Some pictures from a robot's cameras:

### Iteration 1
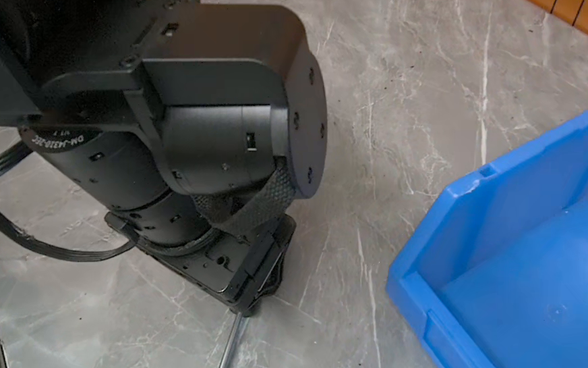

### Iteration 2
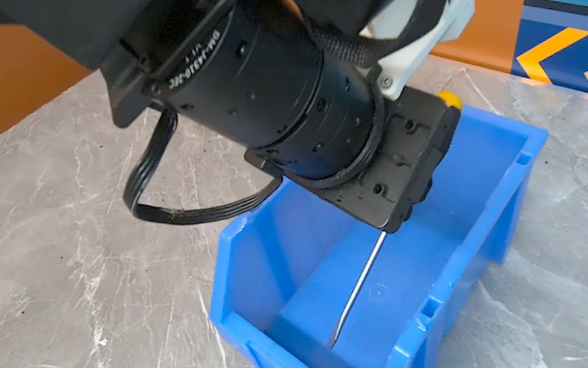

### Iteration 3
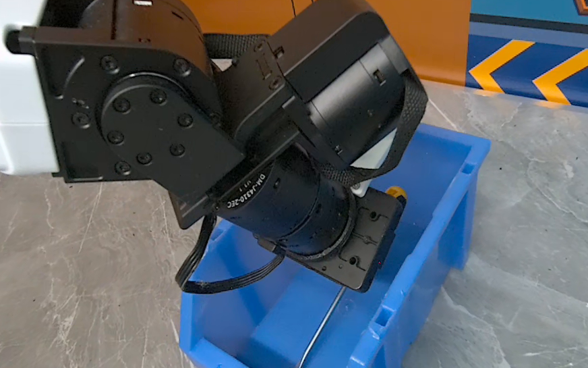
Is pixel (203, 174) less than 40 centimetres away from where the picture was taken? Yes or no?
Yes
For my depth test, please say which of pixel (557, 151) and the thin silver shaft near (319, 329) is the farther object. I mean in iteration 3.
Pixel (557, 151)
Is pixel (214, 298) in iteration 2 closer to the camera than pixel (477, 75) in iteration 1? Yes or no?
Yes
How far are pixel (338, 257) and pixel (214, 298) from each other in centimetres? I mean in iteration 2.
~13.3 centimetres
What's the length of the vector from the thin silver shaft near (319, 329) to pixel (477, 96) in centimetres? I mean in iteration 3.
~36.4 centimetres
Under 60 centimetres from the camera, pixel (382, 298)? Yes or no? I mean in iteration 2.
Yes
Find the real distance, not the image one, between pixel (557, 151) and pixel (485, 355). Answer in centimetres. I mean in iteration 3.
~25.2 centimetres
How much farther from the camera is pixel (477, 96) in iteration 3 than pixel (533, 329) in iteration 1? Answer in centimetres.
25.7 centimetres
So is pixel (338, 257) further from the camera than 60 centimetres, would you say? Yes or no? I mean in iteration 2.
No
